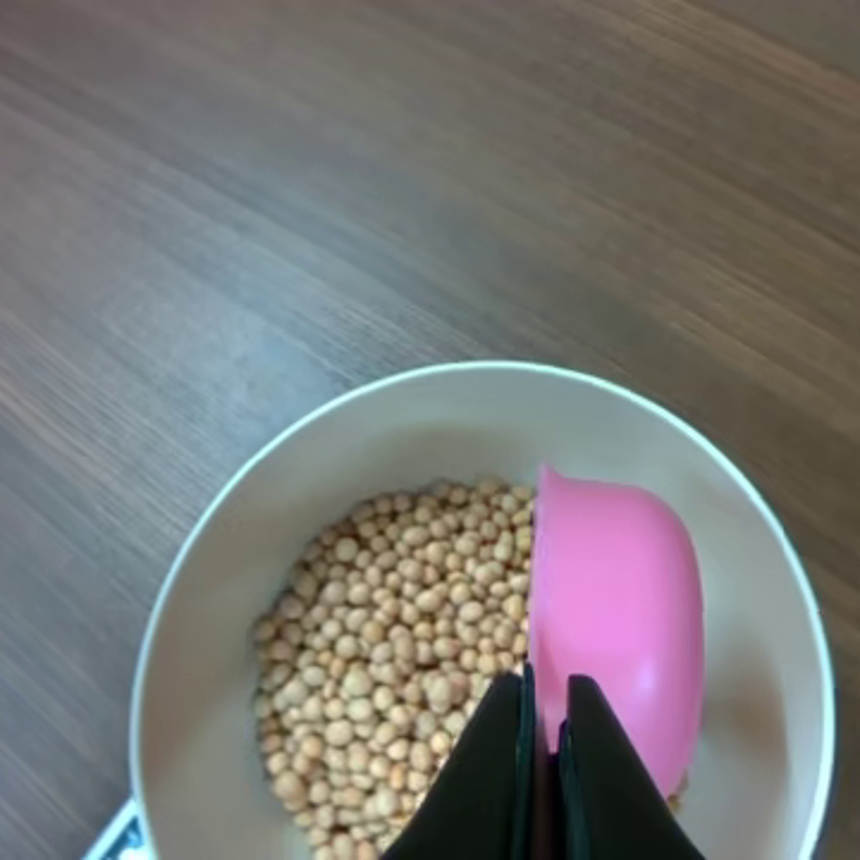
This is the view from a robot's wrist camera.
Question: Along the gripper's pointing direction, how far is the fingertip plane from the bowl at pixel (182, 607)? [mm] Just the number.
Answer: 90

Question: gripper to the bowl at pixel (182, 607): go left or go right?
Answer: left

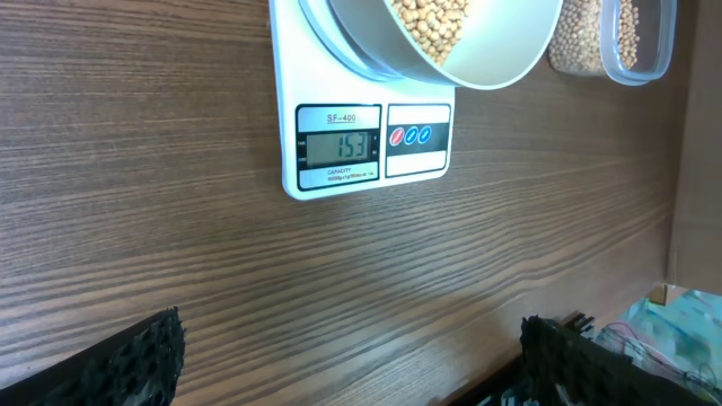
Question: Along the gripper's pointing direction, how far is the fingertip plane from the bowl at pixel (485, 69)? [mm] Just the number.
Answer: 168

Question: gripper to the tub at pixel (615, 45): go left or go right?
Answer: right

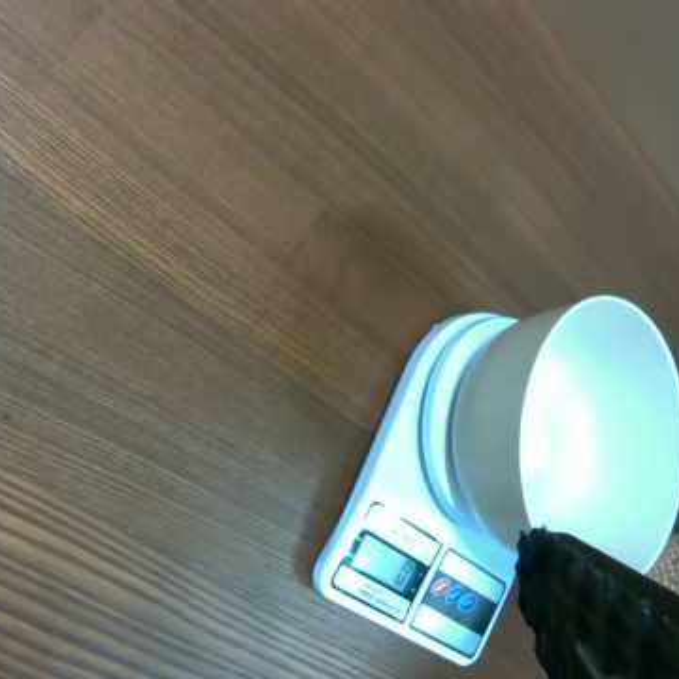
Question: Along the gripper's pointing direction, how far is the fingertip plane from the scale at pixel (419, 564)? [mm] Just the number.
Answer: 207

Question: gripper to the bowl at pixel (591, 434): go left or go right?
Answer: right

